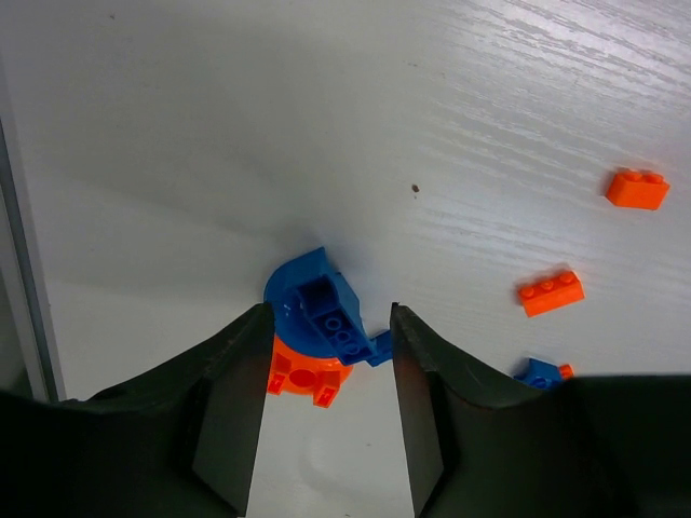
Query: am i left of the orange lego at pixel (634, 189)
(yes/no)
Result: yes
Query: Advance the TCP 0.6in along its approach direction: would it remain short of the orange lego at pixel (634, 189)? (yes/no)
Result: yes
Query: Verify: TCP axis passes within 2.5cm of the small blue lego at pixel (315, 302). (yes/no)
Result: yes
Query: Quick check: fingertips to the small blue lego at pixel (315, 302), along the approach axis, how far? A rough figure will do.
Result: The small blue lego at pixel (315, 302): 0.01m.
